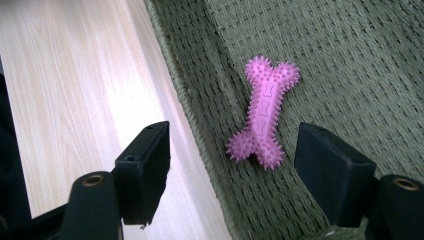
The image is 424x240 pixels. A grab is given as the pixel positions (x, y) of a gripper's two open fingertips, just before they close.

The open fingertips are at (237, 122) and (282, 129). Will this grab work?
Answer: Yes

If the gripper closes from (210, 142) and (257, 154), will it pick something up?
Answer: No

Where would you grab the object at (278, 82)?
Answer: [[238, 108], [287, 119]]

